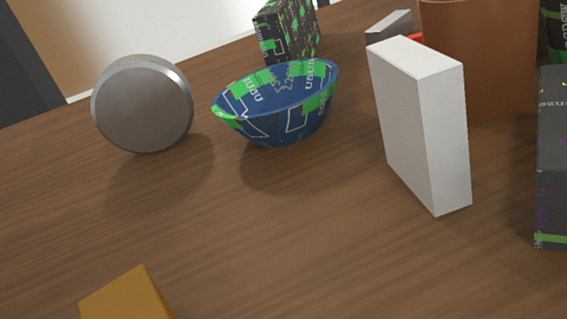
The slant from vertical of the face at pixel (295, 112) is 24 degrees.
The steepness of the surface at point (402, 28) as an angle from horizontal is 90 degrees.
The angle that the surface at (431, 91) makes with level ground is 90 degrees.
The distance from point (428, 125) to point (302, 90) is 7 in.
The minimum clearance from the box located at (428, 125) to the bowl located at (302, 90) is 2 in.
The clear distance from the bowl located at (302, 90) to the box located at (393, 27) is 4 in.
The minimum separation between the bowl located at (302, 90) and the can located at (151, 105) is 1 in.
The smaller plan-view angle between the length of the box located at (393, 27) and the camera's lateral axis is 47 degrees.
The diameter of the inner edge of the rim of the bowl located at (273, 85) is 4 in.
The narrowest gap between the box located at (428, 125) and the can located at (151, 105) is 7 in.
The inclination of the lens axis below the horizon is 30 degrees.
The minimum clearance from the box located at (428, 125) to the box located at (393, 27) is 8 in.
